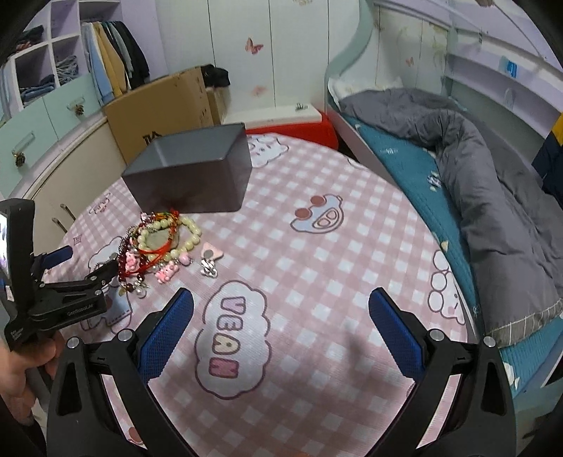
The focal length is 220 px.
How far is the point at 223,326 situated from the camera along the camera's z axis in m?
0.154

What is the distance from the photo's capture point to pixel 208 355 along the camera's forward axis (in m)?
0.138

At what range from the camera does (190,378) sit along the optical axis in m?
0.125

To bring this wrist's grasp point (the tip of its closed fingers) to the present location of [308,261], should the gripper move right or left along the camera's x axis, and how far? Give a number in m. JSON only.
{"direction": "right", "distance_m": 0.023}

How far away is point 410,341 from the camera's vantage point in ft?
0.210

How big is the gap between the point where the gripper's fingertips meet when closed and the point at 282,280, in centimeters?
5.0

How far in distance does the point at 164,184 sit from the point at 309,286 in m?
0.182

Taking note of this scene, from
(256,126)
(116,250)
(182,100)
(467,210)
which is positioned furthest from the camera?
(256,126)

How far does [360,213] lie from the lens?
22.2cm

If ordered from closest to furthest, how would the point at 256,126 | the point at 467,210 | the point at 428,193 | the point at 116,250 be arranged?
the point at 116,250
the point at 467,210
the point at 428,193
the point at 256,126

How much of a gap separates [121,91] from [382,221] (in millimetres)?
1320

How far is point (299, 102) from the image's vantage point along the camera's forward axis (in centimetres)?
142.0

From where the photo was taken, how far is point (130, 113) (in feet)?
2.249

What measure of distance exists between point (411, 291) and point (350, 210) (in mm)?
108

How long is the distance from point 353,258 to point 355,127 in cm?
109.4

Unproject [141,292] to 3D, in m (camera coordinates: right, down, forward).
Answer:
(-0.137, 0.062, 0.176)

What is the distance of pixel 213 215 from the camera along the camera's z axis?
0.238 meters

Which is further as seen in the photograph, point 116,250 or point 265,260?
point 116,250

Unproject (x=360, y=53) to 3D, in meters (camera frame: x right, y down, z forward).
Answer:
(0.569, -1.259, 1.095)

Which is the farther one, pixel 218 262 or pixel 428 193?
pixel 428 193

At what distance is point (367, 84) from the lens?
1279mm

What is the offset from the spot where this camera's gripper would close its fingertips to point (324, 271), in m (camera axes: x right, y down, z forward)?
(0.036, 0.000, 0.051)

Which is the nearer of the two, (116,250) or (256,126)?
(116,250)

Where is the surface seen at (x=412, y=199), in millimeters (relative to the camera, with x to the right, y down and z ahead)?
(458, -103, 651)

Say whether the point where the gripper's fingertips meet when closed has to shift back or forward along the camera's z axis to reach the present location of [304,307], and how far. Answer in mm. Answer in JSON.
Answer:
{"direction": "forward", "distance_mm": 32}

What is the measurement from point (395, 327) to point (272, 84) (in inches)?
63.95

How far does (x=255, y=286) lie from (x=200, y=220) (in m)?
0.109
